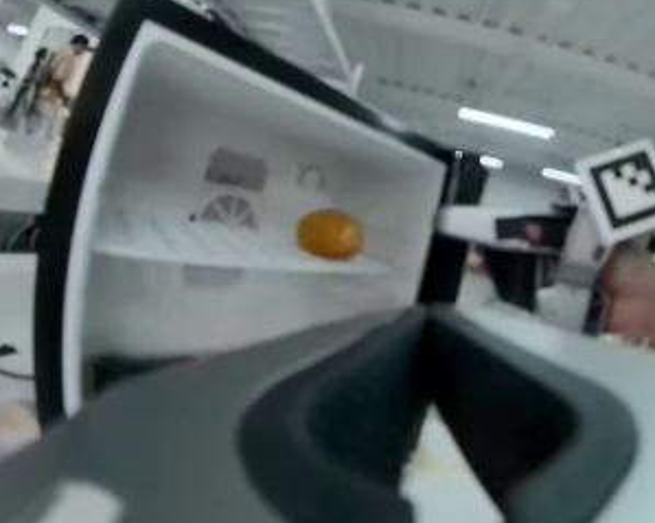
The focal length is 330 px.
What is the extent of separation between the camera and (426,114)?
4215mm

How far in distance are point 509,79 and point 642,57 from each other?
1.394 metres

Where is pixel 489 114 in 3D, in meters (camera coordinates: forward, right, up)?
(3.405, 1.952, 1.730)

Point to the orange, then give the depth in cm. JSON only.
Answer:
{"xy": [331, 230], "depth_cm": 40.4}

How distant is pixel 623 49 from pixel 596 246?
3002mm

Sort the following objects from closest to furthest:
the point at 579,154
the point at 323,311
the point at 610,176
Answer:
the point at 610,176
the point at 323,311
the point at 579,154

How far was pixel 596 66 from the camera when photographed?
186.3 cm

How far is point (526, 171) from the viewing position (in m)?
4.355

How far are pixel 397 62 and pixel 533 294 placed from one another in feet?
12.636

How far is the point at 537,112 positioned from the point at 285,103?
4396 mm

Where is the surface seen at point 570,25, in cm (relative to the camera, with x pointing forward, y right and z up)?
(158.0, 179.8, 170.7)

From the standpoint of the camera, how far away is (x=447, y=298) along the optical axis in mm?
443

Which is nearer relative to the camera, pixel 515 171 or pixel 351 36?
pixel 351 36

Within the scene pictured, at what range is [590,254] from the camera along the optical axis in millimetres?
180

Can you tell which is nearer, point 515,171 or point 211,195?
point 211,195

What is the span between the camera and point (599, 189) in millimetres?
175

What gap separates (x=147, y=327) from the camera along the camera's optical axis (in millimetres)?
458

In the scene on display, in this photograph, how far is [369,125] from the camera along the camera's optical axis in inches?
12.50
